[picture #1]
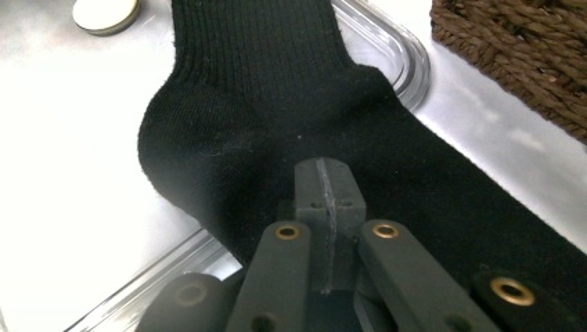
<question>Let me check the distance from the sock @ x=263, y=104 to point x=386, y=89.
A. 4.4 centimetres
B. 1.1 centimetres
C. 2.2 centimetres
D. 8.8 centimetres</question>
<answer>A</answer>
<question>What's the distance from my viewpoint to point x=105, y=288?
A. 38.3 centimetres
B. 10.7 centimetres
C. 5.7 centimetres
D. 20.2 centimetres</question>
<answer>B</answer>
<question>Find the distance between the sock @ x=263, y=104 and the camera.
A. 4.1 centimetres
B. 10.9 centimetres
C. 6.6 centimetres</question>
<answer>B</answer>
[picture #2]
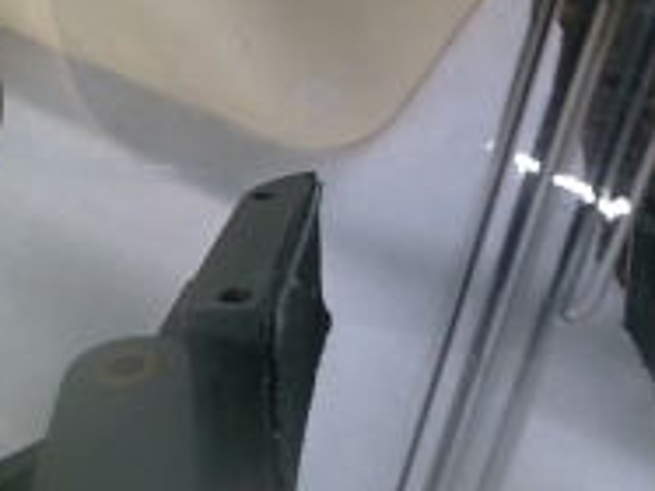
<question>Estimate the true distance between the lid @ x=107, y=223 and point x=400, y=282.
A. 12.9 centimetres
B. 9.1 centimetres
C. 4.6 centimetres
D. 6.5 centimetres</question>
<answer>B</answer>
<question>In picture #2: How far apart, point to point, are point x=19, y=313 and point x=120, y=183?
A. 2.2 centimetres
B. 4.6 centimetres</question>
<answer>B</answer>
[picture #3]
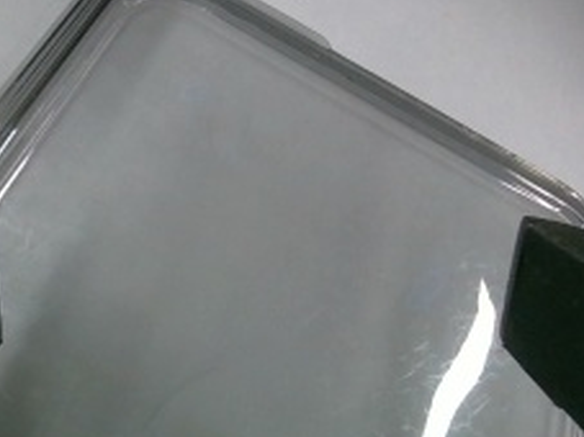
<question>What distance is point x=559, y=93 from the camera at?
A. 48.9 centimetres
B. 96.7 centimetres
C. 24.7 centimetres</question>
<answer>C</answer>
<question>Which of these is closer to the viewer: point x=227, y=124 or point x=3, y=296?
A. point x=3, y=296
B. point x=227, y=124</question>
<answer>A</answer>
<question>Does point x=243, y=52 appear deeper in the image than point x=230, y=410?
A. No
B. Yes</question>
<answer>B</answer>
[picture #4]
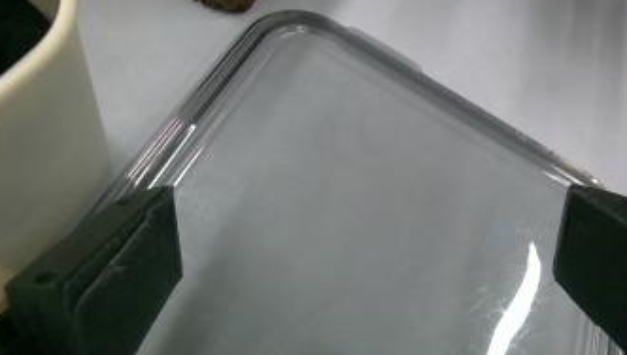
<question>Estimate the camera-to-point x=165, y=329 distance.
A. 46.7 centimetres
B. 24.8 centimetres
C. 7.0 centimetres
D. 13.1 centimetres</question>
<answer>D</answer>
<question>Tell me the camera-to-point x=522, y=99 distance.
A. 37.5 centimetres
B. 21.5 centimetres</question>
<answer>B</answer>
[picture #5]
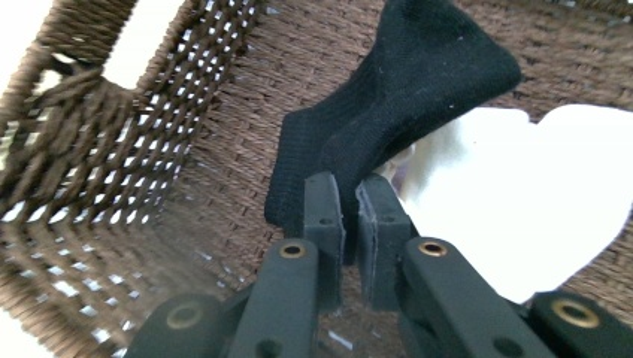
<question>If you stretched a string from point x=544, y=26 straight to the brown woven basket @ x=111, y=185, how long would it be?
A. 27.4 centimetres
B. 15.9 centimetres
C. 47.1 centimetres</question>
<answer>A</answer>
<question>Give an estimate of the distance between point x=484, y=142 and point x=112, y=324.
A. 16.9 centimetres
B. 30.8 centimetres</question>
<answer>A</answer>
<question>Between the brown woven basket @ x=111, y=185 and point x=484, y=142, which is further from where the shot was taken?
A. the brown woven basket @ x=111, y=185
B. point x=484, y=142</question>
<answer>A</answer>
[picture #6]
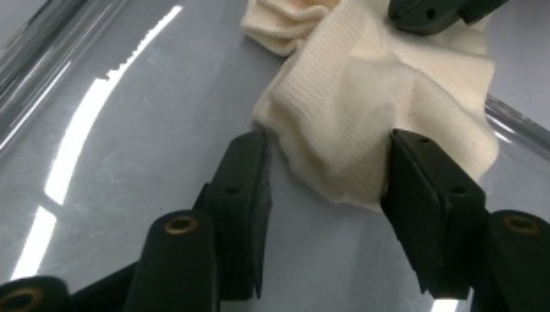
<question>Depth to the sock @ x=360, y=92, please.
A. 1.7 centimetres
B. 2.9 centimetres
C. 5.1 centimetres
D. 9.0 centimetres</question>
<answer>D</answer>
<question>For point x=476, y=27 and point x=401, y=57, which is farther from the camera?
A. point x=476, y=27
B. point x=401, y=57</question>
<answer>A</answer>
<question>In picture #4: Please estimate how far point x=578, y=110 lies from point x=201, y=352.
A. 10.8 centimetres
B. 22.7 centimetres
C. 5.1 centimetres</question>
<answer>B</answer>
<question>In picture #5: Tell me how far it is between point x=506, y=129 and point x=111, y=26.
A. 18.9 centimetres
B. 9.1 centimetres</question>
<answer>A</answer>
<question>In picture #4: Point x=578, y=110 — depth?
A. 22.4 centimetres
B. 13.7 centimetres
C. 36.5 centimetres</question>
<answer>A</answer>
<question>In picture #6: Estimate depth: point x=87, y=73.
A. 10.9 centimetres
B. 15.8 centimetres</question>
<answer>A</answer>
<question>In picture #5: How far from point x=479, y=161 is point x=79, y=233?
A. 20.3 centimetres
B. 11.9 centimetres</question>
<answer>A</answer>
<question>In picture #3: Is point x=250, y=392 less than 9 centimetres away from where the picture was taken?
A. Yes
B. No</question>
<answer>B</answer>
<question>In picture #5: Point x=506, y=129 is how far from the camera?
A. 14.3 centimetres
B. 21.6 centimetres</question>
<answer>A</answer>
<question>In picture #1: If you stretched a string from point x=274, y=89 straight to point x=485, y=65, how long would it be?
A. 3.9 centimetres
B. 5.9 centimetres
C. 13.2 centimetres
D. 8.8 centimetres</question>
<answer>D</answer>
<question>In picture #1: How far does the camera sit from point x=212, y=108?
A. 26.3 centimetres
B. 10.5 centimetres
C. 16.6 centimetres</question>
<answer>B</answer>
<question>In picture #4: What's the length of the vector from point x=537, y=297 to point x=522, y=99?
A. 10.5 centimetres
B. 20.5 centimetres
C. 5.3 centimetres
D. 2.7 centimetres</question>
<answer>A</answer>
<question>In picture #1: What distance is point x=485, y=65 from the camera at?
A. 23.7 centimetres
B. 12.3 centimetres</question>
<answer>B</answer>
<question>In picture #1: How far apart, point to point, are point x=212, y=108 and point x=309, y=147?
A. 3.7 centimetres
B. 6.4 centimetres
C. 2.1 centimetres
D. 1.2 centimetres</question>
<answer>A</answer>
